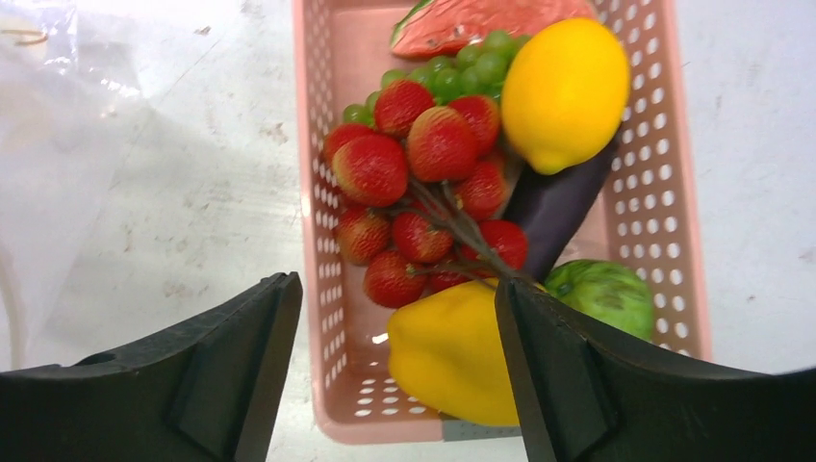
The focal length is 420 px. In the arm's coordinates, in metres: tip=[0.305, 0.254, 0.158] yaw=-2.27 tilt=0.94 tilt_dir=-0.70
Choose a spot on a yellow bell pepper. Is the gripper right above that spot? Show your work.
Yellow bell pepper: pixel (446, 360)
Going straight down, the gripper lands at: (399, 273)
Gap right in the image ≈ 0.024 m
Gap up in the image ≈ -0.041 m
Image right, in the arm's axes = (cos(yaw), sin(yaw)) = (cos(-2.27), sin(-2.27)) = (-0.644, -0.765)
Image up, in the arm's axes = (-sin(yaw), cos(yaw)) = (0.765, -0.644)
Move = gap right * image right + gap up * image up = 0.024 * (-0.644, -0.765) + (-0.041) * (0.765, -0.644) = (-0.047, 0.008) m
Goal = tip + move = (0.305, 0.254) + (-0.047, 0.008) = (0.258, 0.262) m
Distance to move = sqrt((-0.047)^2 + 0.008^2) = 0.048 m
Lined up (within 0.02 m)? 0.048 >= 0.02, so no
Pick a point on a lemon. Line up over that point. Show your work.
Lemon: pixel (565, 93)
Going straight down, the gripper lands at: (399, 273)
Gap right in the image ≈ 0.085 m
Gap up in the image ≈ 0.092 m
Image right, in the arm's axes = (cos(yaw), sin(yaw)) = (cos(-2.27), sin(-2.27)) = (-0.644, -0.765)
Image up, in the arm's axes = (-sin(yaw), cos(yaw)) = (0.765, -0.644)
Move = gap right * image right + gap up * image up = 0.085 * (-0.644, -0.765) + 0.092 * (0.765, -0.644) = (0.016, -0.124) m
Goal = tip + move = (0.305, 0.254) + (0.016, -0.124) = (0.321, 0.130) m
Distance to move = sqrt(0.016^2 + (-0.124)^2) = 0.125 m
Lined up before moving (within 0.02 m)? 0.125 >= 0.02, so no
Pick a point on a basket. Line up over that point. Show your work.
Basket: pixel (638, 230)
Going straight down, the gripper lands at: (399, 273)
Gap right in the image ≈ 0.154 m
Gap up in the image ≈ 0.027 m
Image right, in the arm's axes = (cos(yaw), sin(yaw)) = (cos(-2.27), sin(-2.27)) = (-0.644, -0.765)
Image up, in the arm's axes = (-sin(yaw), cos(yaw)) = (0.765, -0.644)
Move = gap right * image right + gap up * image up = 0.154 * (-0.644, -0.765) + 0.027 * (0.765, -0.644) = (-0.079, -0.135) m
Goal = tip + move = (0.305, 0.254) + (-0.079, -0.135) = (0.226, 0.119) m
Distance to move = sqrt((-0.079)^2 + (-0.135)^2) = 0.156 m
Lined up before moving (within 0.02 m)? 0.156 >= 0.02, so no
